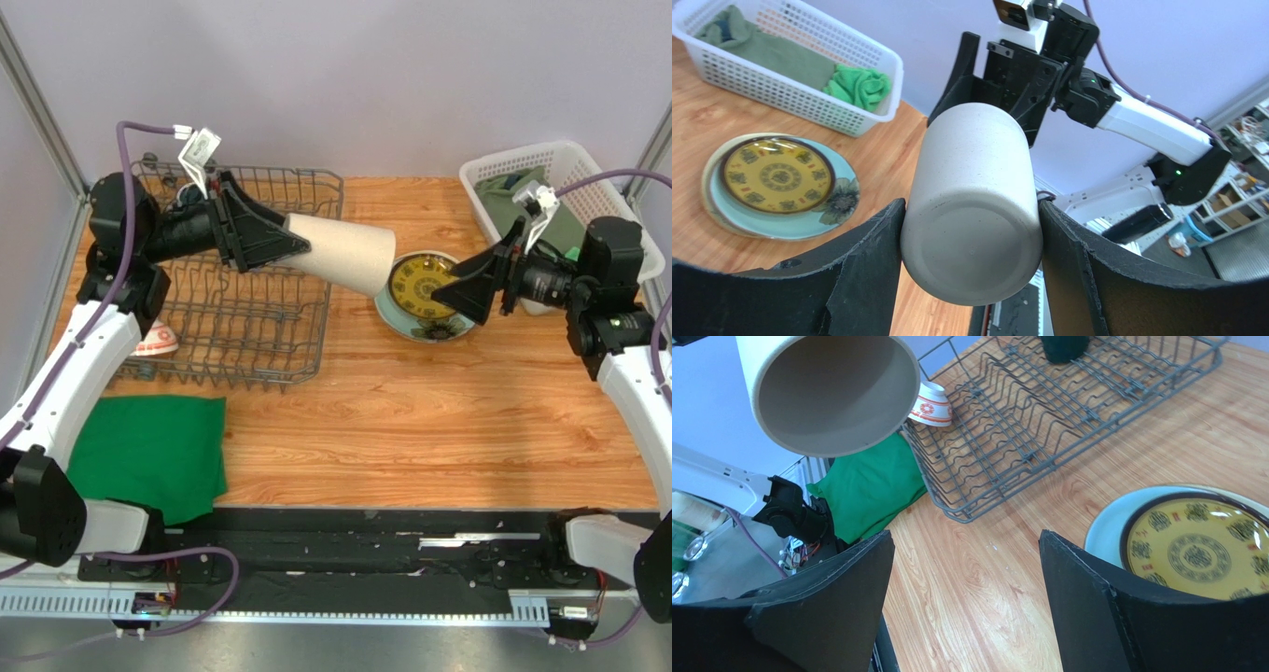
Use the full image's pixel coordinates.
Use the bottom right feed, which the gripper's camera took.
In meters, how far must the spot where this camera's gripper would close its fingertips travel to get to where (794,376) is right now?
0.14

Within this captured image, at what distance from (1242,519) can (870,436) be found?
0.39 meters

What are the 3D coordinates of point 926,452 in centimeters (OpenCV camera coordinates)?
(-8.2, -10.3, 61.7)

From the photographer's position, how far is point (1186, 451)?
1.364 feet

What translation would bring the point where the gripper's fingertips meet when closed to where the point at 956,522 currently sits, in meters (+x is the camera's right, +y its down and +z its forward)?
(-0.017, 0.017, 0.369)

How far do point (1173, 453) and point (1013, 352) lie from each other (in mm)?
424

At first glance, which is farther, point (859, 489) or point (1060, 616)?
point (859, 489)

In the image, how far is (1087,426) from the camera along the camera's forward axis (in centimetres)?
50.4

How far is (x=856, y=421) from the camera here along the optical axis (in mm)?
188

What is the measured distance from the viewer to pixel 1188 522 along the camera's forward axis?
0.35 m

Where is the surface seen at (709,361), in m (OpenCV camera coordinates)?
(-0.545, -0.301, 0.632)

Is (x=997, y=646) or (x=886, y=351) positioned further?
(x=997, y=646)

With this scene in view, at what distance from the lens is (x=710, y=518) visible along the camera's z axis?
2.685ft

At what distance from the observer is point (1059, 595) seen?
11.5cm

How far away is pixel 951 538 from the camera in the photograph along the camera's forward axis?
50.7cm

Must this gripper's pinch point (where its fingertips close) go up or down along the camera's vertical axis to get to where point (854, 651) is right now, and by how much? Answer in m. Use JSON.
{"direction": "down", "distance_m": 0.033}

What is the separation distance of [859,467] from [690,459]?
0.28 m

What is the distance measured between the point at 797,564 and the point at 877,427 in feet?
1.79

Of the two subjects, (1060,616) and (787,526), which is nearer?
(1060,616)

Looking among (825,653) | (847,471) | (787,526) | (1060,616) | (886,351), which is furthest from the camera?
(847,471)

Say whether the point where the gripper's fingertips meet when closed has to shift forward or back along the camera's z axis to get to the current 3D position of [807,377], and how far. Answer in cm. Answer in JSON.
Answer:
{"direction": "forward", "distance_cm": 3.3}

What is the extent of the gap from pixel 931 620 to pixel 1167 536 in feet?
1.09

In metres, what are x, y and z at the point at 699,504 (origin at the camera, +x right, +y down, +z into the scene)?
(-0.712, 0.003, 0.796)

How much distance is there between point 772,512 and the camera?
0.53 metres

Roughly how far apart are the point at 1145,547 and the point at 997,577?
0.638ft

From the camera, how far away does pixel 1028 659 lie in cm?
36.9

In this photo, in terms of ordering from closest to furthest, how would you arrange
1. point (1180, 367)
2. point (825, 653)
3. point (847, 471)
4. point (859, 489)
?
point (825, 653), point (1180, 367), point (859, 489), point (847, 471)
